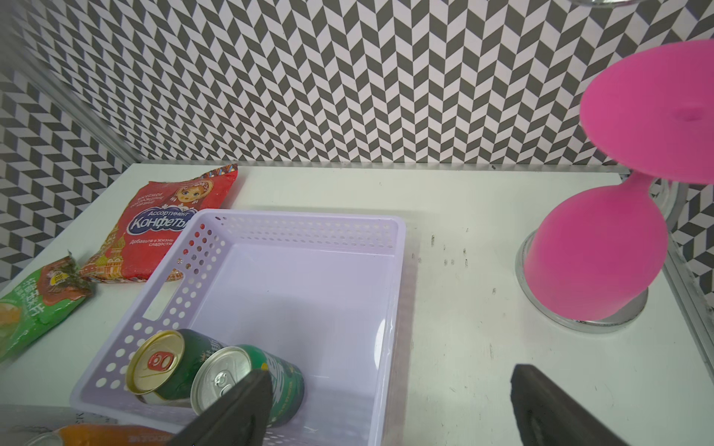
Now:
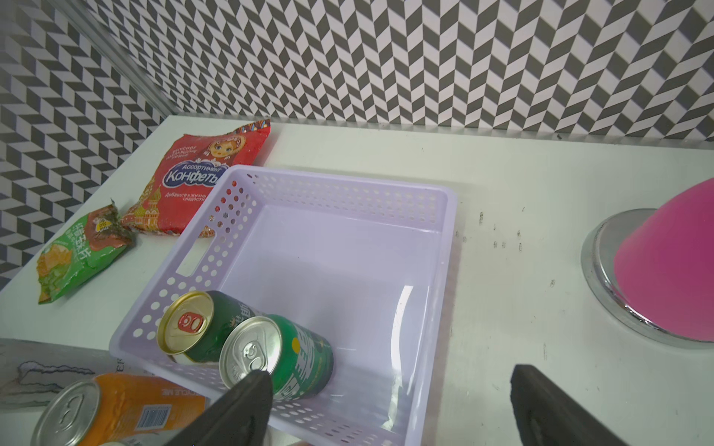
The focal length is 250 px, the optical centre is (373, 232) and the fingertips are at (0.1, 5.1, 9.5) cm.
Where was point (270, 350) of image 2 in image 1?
[239, 376]
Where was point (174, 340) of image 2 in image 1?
[143, 380]
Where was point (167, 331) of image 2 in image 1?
[136, 372]
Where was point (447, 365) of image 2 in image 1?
[409, 375]
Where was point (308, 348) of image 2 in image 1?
[277, 373]
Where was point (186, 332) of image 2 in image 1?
[156, 371]
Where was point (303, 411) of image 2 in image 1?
[275, 437]
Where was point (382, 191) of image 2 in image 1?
[343, 223]
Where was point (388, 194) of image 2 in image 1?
[349, 226]
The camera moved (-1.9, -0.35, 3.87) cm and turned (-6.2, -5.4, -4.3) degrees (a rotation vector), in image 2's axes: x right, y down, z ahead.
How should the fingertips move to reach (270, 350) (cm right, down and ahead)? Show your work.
Match in image 1: (239, 376)
Lens distortion: small
Corrected for the turn = (239, 376) rotated by (6.2, 5.4, 4.3) degrees = (265, 328)
Parallax in y = 328 - 350 = -22 px
Pixels from centre = 328 - 232 = 96 px
Depth = (focal length * move down - pixels from centre * move ahead) / parallax = (250 * (-0.35) - 96 * 3.87) / (-22) = (-87.5 - 371.52) / (-22) = -459.02 / (-22) = 20.9 cm
Right of the camera ≈ -8.8 cm
Down from the camera ≈ 9.2 cm
From the fingertips = (right, down, depth) - fingertips = (-8.8, 9.2, 20.9) - (0.1, 5.1, 9.5) = (-8.9, 4.1, 11.4) cm
Is that point where the fingertips would close? no
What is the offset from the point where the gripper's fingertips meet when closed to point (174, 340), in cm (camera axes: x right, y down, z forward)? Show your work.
Match in image 1: (143, 380)
Lens distortion: small, but non-square pixels can throw off triangulation
Depth by eye ≈ 22.6 cm
Right of the camera ≈ -18.2 cm
Down from the camera ≈ 9.1 cm
From the fingertips = (right, down, depth) - fingertips = (-18.2, 9.1, 22.6) - (0.1, 5.1, 9.5) = (-18.3, 4.0, 13.1) cm
Is that point where the fingertips would close? no
